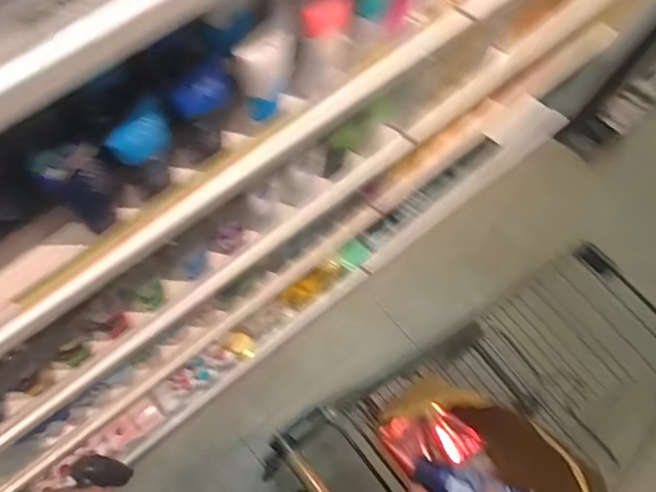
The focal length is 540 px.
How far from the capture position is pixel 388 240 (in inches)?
76.36

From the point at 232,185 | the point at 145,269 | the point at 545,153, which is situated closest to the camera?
the point at 232,185

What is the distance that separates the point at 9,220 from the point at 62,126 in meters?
0.130

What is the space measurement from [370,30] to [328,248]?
74.7cm

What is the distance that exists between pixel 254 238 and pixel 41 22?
0.661m

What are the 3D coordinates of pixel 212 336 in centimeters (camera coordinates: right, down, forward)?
(-29.6, 23.4, 135.0)

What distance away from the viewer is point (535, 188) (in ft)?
9.220

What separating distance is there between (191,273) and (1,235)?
1.282 ft

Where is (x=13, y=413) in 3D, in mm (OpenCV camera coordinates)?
(-539, 286, 862)

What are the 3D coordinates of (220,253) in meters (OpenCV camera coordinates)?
(-0.199, 0.017, 0.984)

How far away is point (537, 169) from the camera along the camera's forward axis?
279.8 centimetres

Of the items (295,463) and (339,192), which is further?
(339,192)

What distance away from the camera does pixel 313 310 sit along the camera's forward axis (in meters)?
1.841

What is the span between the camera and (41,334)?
77.3 centimetres

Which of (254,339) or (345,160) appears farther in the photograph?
(254,339)

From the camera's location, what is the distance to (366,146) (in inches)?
43.86

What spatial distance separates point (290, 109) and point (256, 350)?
3.771ft

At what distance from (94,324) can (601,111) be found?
2247 mm

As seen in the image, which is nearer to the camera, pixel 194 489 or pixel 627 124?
pixel 194 489

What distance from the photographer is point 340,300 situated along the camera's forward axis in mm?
1914

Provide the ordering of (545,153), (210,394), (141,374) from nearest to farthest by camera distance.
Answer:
(141,374), (210,394), (545,153)

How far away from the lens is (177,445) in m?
1.774

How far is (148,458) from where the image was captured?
1748 mm
